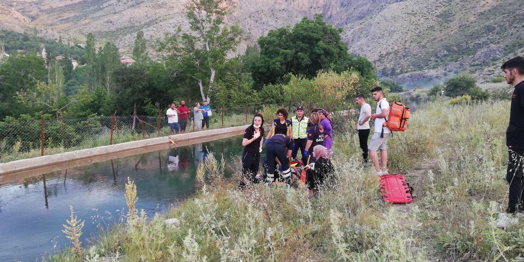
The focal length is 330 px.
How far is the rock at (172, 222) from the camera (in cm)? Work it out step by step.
Endpoints: (164, 223), (179, 221)
True span: about 22.3 cm
Span in pixels = sqrt((179 - 164)^2 + (223 - 221)^2) = 15 px
Depth = focal length * true span / span in pixels = 330 * 22.3 / 15 = 490.6 cm
